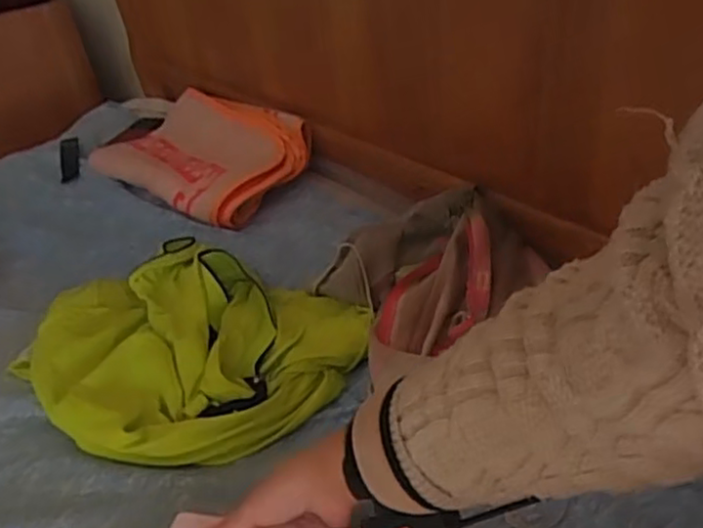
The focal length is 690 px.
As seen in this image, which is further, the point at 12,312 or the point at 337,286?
the point at 12,312

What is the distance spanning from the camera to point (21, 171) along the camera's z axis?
1.304 metres

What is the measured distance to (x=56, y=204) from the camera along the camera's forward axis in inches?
47.40

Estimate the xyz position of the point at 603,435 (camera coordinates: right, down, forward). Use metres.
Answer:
(0.117, 0.080, 0.313)

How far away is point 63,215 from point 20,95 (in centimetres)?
97.4

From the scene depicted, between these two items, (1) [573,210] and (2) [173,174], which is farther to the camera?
(2) [173,174]

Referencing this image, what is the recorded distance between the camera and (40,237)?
3.647ft

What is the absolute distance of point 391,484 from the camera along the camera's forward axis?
47.1 cm

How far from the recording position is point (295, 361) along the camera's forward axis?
0.779m

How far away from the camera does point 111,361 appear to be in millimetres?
788

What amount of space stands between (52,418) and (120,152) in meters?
0.592

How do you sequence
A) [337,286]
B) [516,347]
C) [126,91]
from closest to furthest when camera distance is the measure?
[516,347] < [337,286] < [126,91]

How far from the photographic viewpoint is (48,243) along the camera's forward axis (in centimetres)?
110.4

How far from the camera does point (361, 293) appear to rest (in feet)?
2.825

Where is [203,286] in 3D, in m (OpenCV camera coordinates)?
(-0.182, 0.027, 0.863)

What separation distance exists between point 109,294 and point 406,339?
0.395 meters

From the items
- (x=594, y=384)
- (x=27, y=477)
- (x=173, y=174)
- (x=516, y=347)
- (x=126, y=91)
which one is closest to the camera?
(x=594, y=384)

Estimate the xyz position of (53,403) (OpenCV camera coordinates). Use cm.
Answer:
(-32.0, 15.0, 76.2)

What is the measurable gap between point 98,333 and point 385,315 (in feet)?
1.140

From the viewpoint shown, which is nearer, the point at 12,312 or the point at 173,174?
the point at 12,312

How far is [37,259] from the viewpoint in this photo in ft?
3.521

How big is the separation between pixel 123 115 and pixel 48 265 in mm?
550

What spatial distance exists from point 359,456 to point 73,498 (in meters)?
0.373
